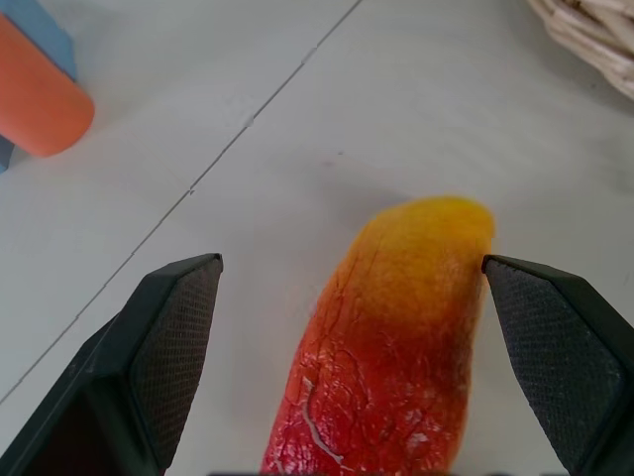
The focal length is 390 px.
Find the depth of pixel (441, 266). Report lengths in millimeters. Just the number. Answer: 102
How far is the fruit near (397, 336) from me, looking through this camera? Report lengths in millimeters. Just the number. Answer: 92
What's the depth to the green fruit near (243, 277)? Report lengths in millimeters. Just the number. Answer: Not in view.
